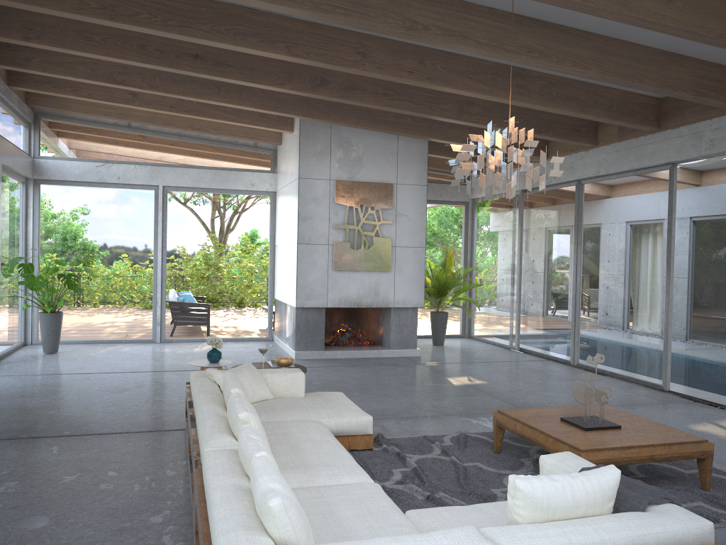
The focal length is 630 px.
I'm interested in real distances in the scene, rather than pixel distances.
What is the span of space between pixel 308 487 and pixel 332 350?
6247 mm

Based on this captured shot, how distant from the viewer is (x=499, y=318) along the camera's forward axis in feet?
37.1

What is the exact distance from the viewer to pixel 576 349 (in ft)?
30.4

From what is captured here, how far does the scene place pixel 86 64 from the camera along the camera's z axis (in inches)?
309

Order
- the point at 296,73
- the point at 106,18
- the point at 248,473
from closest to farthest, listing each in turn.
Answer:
the point at 248,473 → the point at 106,18 → the point at 296,73

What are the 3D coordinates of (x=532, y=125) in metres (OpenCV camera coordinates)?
(2.24, -1.95, 8.34)

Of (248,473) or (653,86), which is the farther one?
(653,86)

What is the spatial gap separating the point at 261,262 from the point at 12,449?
6.73 meters

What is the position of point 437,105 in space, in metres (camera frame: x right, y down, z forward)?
(0.94, -2.11, 7.94)

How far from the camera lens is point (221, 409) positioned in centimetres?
404

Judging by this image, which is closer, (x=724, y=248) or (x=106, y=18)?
(x=106, y=18)

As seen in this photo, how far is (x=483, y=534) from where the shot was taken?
7.68 feet

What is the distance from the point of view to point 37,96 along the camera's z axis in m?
9.65

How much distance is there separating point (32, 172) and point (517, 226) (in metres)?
8.03

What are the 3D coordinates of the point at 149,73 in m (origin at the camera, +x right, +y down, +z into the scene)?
(-2.73, -2.55, 8.06)

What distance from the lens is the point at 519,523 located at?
2.46m

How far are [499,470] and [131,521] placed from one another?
2498 millimetres

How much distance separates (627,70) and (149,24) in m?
4.52

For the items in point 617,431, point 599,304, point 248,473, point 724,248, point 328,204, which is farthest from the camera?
point 724,248

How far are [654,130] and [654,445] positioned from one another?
15.8 ft

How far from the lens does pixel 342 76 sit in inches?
298

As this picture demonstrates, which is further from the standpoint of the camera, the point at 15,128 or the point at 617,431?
the point at 15,128

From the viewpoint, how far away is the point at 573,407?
506 cm
